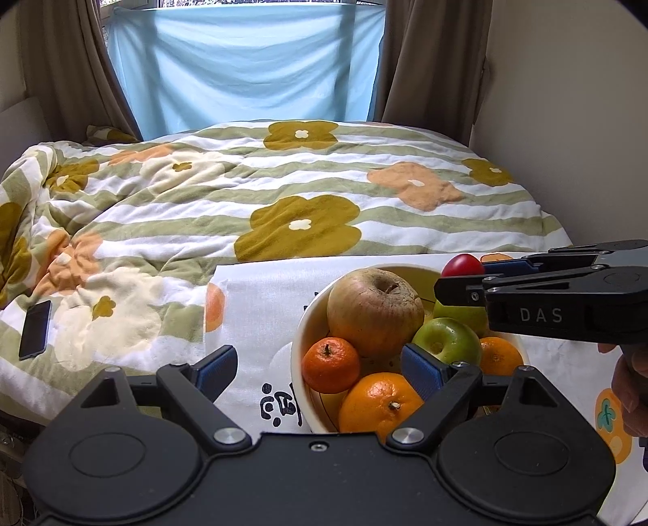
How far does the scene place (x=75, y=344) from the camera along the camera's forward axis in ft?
1.33

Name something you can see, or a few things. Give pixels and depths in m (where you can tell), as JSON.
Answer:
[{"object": "cream bowl", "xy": [297, 344], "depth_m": 0.215}, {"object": "white cloth", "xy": [259, 307], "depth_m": 0.277}, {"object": "flowered quilt", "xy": [303, 194], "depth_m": 0.747}, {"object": "big brownish apple", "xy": [374, 311], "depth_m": 0.199}, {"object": "dark phone", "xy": [36, 329]}, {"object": "red fruit", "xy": [463, 265], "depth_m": 0.187}]

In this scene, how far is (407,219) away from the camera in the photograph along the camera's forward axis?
70.7 cm

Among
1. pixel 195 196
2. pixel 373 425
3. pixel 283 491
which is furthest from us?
pixel 195 196

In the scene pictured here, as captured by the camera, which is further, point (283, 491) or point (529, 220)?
point (529, 220)

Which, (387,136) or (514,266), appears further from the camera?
(387,136)

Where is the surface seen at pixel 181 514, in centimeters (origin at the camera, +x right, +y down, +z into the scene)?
(-2.4, 4.1, 3.7)

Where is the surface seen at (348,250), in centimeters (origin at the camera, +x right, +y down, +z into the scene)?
(5.9, -6.0, 59.0)

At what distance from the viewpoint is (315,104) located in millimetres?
1338

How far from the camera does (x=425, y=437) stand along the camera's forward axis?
6.1cm

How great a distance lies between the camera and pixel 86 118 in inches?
39.23

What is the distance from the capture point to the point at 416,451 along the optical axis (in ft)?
0.19

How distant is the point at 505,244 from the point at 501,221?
13.6 centimetres

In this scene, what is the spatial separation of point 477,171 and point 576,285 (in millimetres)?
1083

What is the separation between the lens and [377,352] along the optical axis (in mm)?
203

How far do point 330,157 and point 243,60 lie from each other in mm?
757

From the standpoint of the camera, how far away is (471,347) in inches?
6.86

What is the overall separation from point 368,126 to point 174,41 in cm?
99.6
